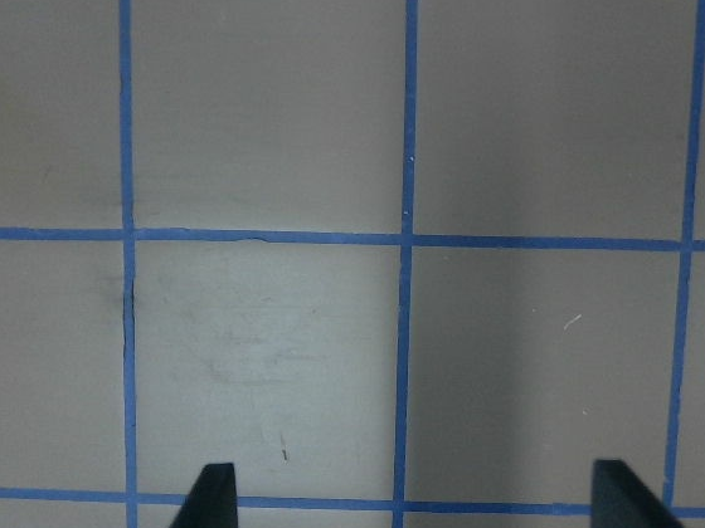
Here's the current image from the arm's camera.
The estimated depth of pixel (176, 185) from the camera is 19.9 inches.
Pixel (637, 164) sits 19.3 inches from the camera.
Pixel (204, 387) sits 20.5 inches from the camera.
From the viewpoint of this photo, pixel (111, 497) is 20.9 inches away.
